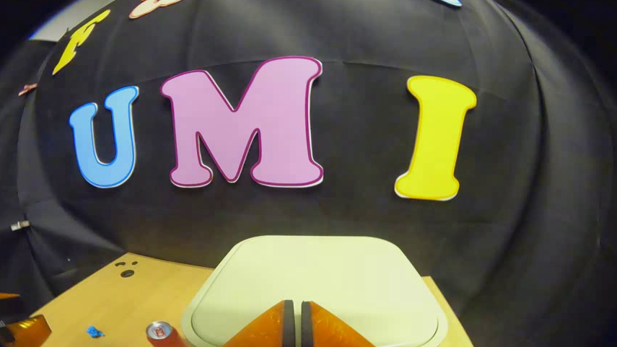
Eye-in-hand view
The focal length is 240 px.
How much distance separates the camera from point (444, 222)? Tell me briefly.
About 18.8 inches from the camera.
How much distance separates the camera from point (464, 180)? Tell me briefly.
I'd estimate 17.3 inches.
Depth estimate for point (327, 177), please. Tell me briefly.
Its depth is about 18.4 inches.
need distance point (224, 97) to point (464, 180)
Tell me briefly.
~21.6 inches
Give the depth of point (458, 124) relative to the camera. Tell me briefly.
15.9 inches.
